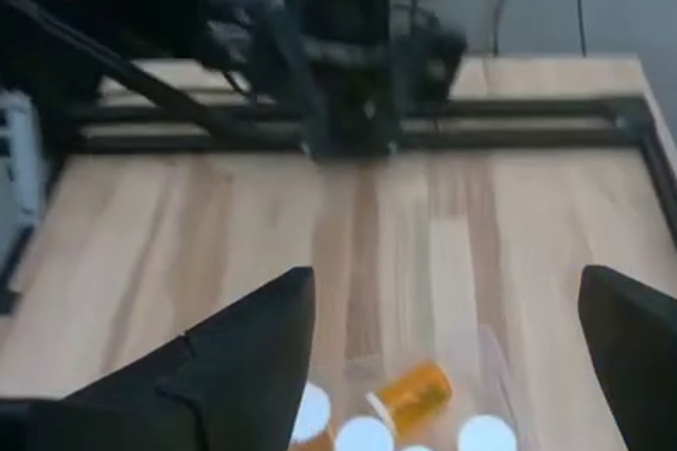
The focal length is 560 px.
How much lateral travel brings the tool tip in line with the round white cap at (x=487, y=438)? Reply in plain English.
Measured sideways from the fingers, the position of the round white cap at (x=487, y=438) is 5.8 centimeters to the right.
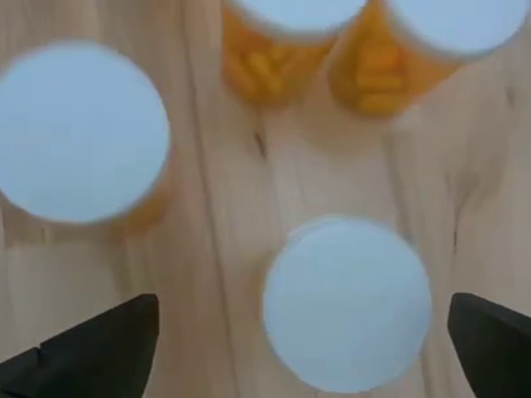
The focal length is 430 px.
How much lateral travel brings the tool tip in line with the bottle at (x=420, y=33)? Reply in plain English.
Measured sideways from the fingers, the position of the bottle at (x=420, y=33) is 3.3 centimeters to the right.
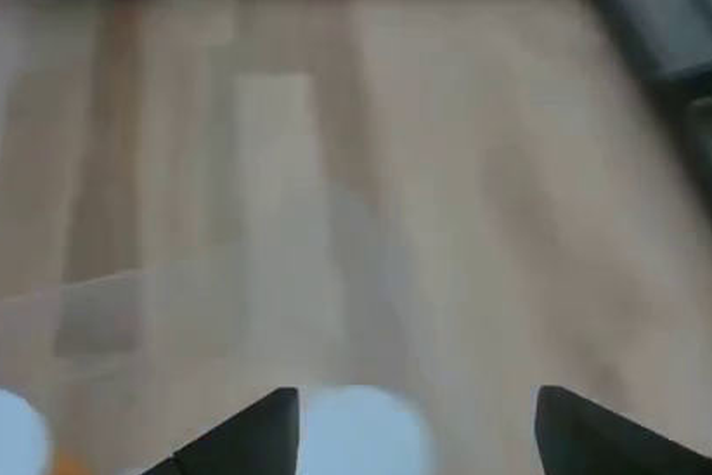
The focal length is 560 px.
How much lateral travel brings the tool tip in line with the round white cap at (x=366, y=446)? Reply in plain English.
Measured sideways from the fingers, the position of the round white cap at (x=366, y=446) is 1.0 centimeters to the left.
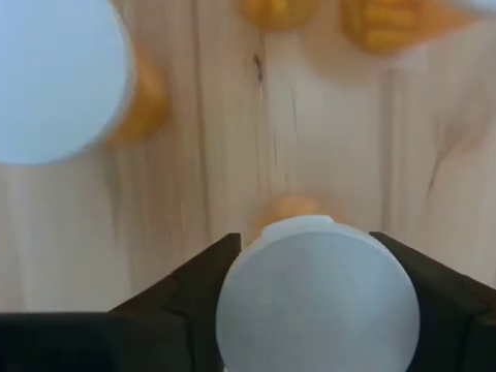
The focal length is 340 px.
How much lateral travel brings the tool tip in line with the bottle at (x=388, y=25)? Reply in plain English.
Measured sideways from the fingers, the position of the bottle at (x=388, y=25) is 3.3 centimeters to the right.
